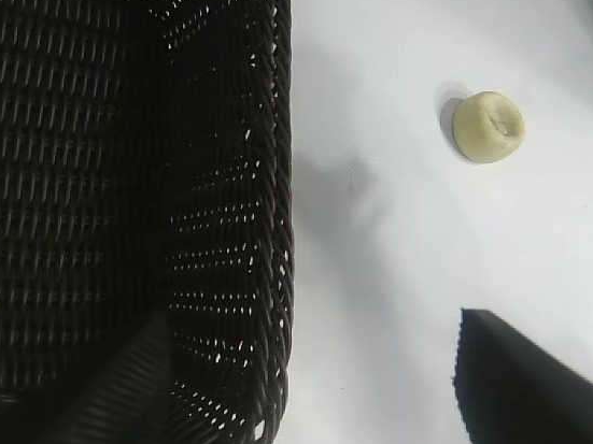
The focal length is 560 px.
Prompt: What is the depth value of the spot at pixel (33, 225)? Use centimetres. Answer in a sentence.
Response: Relative to the camera, the spot at pixel (33, 225) sits at a depth of 31.7 centimetres.

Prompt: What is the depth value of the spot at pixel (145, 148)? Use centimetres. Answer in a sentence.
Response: Relative to the camera, the spot at pixel (145, 148) sits at a depth of 35.7 centimetres.

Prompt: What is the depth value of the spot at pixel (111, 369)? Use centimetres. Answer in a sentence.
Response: Relative to the camera, the spot at pixel (111, 369) sits at a depth of 9.4 centimetres.

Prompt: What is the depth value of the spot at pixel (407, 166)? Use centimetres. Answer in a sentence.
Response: Relative to the camera, the spot at pixel (407, 166) sits at a depth of 52.9 centimetres.

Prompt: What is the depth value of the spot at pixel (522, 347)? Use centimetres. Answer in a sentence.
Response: Relative to the camera, the spot at pixel (522, 347) sits at a depth of 10.0 centimetres.

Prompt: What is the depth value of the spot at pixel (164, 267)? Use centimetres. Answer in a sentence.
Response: Relative to the camera, the spot at pixel (164, 267) sits at a depth of 33.8 centimetres.

